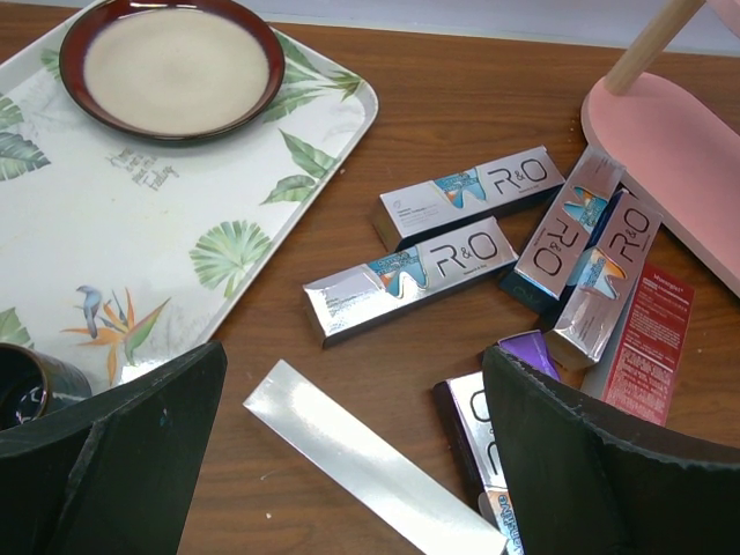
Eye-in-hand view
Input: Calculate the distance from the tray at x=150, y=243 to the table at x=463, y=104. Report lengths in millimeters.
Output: Roughly 363 millimetres in a straight line.
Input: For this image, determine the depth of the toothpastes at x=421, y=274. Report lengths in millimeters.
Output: Close to 375 millimetres.
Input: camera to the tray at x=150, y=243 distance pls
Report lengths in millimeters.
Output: 379 millimetres from the camera.
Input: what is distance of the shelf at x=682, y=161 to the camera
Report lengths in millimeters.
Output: Roughly 502 millimetres.
